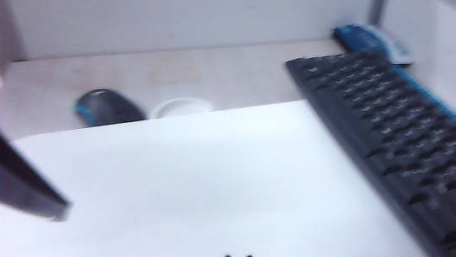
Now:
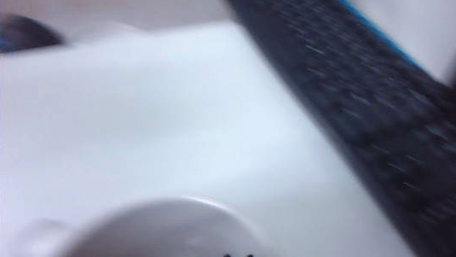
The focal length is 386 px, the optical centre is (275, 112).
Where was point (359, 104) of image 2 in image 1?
[444, 197]
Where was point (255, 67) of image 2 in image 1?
[325, 148]
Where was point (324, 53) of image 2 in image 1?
[400, 137]
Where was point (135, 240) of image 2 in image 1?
out of view
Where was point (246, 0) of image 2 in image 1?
[317, 80]
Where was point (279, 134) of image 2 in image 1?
[353, 224]
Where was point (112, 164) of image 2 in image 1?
[179, 246]
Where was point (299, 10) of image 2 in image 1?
[371, 92]
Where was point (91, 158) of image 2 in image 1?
[159, 237]
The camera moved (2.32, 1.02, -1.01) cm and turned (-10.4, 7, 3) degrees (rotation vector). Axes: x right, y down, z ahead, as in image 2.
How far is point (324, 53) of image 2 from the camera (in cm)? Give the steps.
In image 1: (400, 137)
Lens distortion: small
With the camera's turn undone = (400, 137) rotated by (10.4, -7, -3) degrees = (349, 62)
Disparity in x = 349 − 324 = 25 px
Pixels from centre = 349 − 275 = 74 px
Depth = (focal length × move right − pixels from centre × move ahead) / disparity = (386 × 2.32 − 74 × (-1.01)) / 25 = (895.52 − (-74.74)) / 25 = 970.26 / 25 = 38.8 cm
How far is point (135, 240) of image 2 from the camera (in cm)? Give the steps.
In image 1: out of view, so can't triangulate
Estimated depth ≈ 14.4 cm
